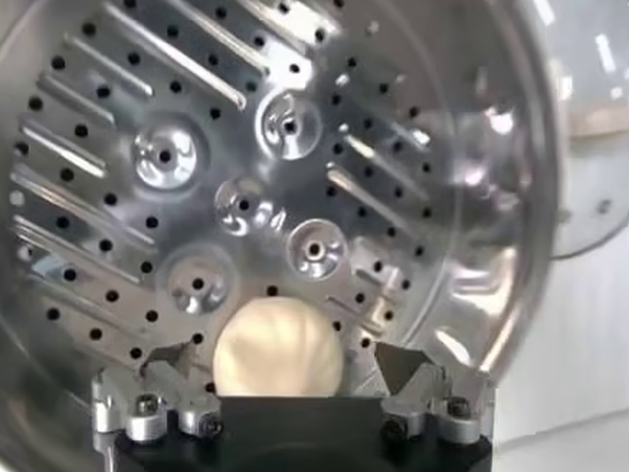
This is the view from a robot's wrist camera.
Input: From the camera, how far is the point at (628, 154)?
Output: approximately 57.5 cm
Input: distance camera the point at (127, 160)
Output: approximately 24.2 cm
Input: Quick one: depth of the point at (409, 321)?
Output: approximately 31.2 cm
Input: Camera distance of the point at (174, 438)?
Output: approximately 14.0 cm
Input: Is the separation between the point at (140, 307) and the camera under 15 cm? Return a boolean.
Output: false
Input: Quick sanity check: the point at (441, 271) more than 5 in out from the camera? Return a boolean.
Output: true
